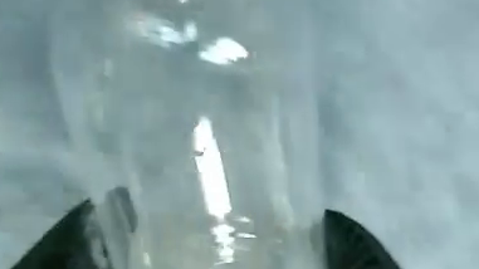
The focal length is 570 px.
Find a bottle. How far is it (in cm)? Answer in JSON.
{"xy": [180, 48], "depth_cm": 11.3}
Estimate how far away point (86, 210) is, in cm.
11.8
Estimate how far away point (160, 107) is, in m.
0.119
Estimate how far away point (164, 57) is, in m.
0.114
